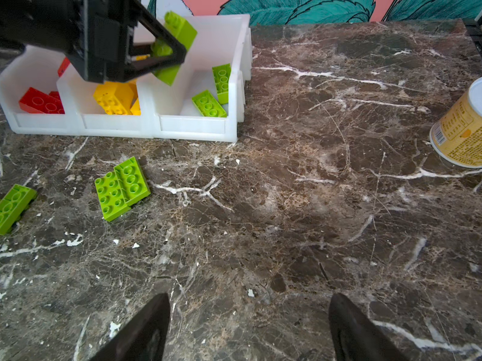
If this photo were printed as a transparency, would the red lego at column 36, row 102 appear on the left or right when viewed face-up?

left

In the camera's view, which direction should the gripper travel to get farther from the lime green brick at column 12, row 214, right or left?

right

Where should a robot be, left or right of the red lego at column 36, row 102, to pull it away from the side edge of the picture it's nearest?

right

